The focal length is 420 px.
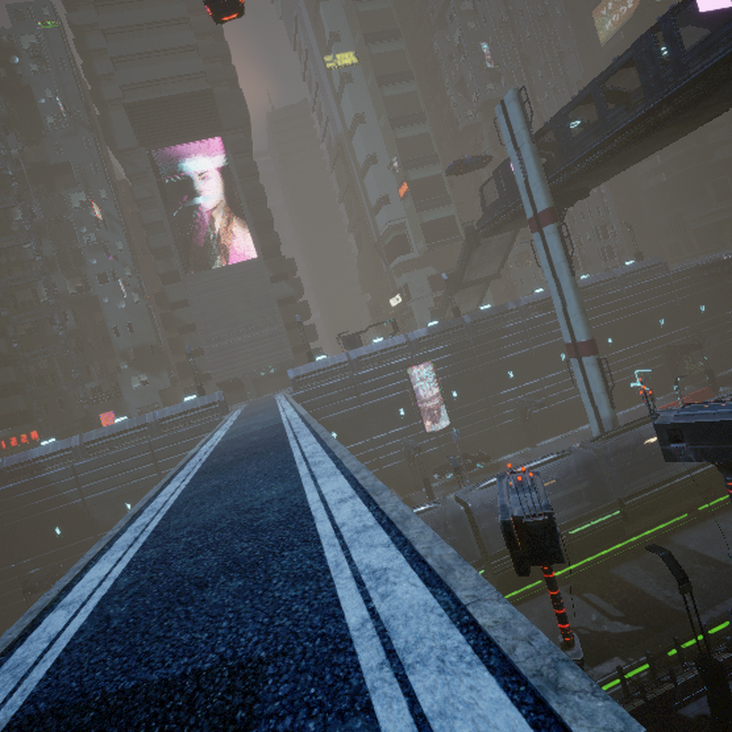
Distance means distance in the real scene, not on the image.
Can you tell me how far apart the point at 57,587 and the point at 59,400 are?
156 ft

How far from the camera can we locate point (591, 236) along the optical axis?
61.1m

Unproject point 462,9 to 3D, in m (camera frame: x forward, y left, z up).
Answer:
(59.01, -13.48, 50.06)

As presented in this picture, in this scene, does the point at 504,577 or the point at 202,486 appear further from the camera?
the point at 504,577

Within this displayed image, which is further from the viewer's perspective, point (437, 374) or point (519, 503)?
point (437, 374)

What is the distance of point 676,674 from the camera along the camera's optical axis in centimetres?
1511

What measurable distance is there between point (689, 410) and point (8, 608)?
45086 mm

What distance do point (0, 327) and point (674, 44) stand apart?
57.1m

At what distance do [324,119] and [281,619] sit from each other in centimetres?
8267

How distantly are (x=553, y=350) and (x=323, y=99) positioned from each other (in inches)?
2259

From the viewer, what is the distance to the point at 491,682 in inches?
98.3

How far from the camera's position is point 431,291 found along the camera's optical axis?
61.0m

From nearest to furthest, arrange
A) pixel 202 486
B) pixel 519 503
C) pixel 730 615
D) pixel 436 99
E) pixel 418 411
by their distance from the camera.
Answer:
pixel 202 486, pixel 519 503, pixel 730 615, pixel 418 411, pixel 436 99

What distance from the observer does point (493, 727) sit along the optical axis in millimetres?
2211

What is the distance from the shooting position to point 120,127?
4696 centimetres

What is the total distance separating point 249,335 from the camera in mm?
46909

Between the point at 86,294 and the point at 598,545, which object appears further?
the point at 86,294

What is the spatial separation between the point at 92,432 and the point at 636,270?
55369 millimetres

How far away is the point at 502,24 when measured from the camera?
58.5 m

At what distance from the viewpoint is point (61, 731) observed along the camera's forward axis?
9.90 feet

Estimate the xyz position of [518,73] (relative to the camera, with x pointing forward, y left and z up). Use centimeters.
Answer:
(5905, -2104, 4082)

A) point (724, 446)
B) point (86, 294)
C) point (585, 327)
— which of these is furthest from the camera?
point (86, 294)

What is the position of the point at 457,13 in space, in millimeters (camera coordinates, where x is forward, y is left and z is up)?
(58923, -12724, 49456)
